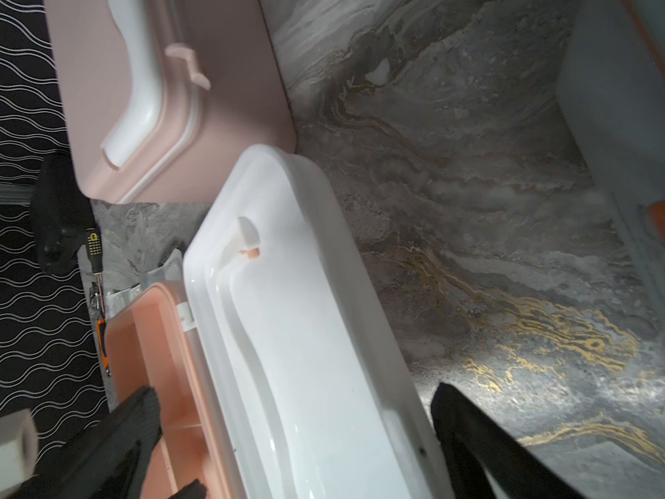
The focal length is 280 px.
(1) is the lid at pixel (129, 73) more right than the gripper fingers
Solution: no
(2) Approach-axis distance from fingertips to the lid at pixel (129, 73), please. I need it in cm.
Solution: Looks like 14.1 centimeters.
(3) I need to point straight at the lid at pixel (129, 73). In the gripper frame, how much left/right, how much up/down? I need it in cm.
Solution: It's 10.9 centimeters left and 9.9 centimeters up in the gripper's frame.
